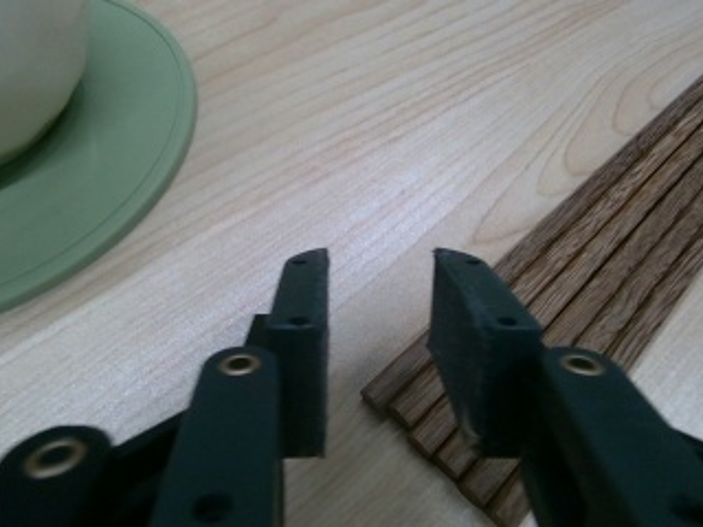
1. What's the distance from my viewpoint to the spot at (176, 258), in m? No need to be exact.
about 0.14 meters
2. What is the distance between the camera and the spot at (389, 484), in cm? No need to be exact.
about 11 centimeters
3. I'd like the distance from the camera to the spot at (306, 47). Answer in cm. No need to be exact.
about 19 centimeters
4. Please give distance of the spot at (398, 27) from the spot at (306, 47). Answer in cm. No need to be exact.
about 4 centimeters
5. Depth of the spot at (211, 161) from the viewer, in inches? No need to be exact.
about 6 inches
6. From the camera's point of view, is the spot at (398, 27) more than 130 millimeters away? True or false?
true
